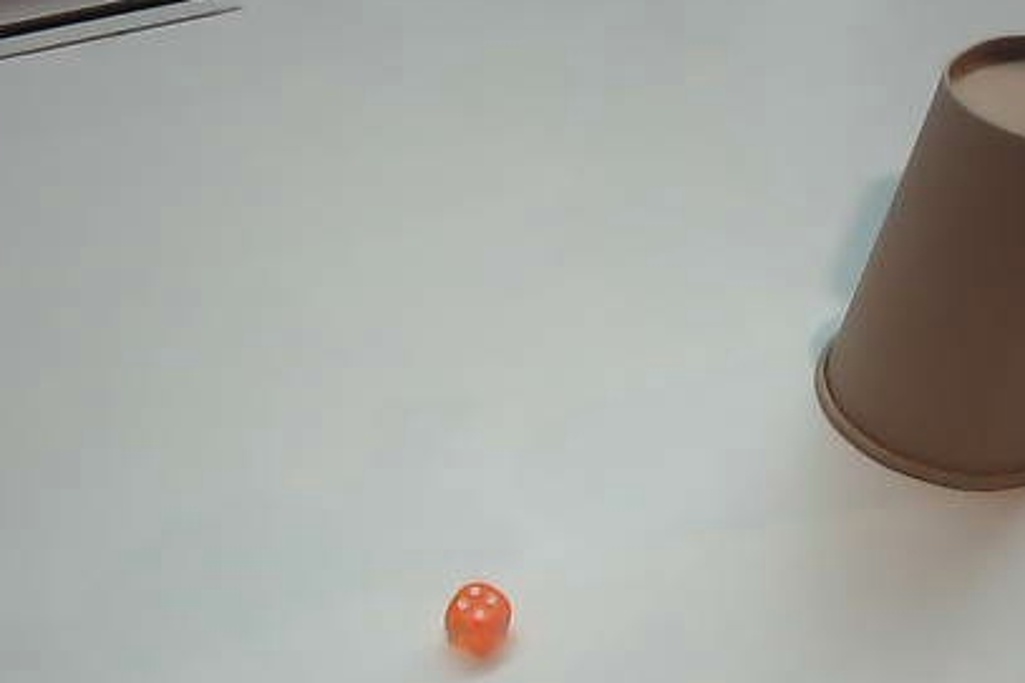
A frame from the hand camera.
Operator: Before I do anything, I need to know how wide the small orange cube die near (479, 608) is. (Unit: m) Digits only.
Robot: 0.014
Operator: How far does the camera sit from the small orange cube die near (479, 608) (m)? Digits only.
Robot: 0.258
